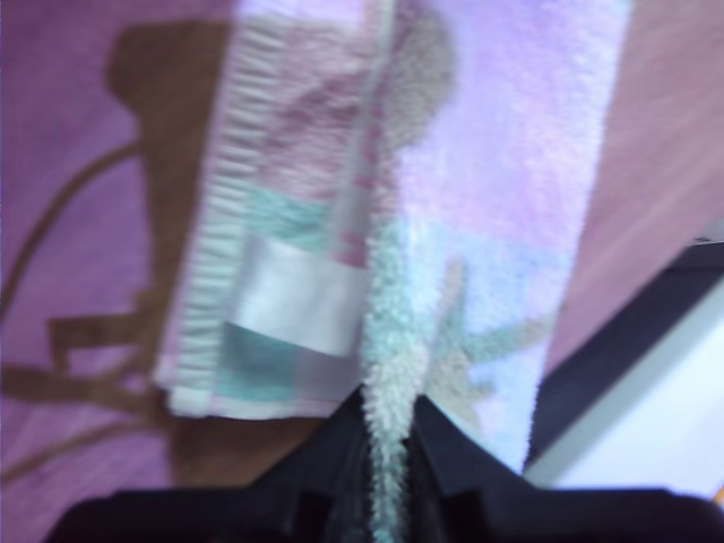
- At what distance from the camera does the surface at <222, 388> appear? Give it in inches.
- I'd say 7.2 in.
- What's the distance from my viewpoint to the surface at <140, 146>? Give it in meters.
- The depth is 0.179 m.
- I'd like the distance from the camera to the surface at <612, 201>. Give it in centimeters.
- Around 19.8 cm.
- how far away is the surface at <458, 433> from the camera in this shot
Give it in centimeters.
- Its depth is about 9.7 cm.
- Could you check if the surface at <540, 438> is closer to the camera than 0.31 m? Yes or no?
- yes
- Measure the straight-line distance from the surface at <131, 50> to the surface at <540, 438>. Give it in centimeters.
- I'd say 22.2 cm.
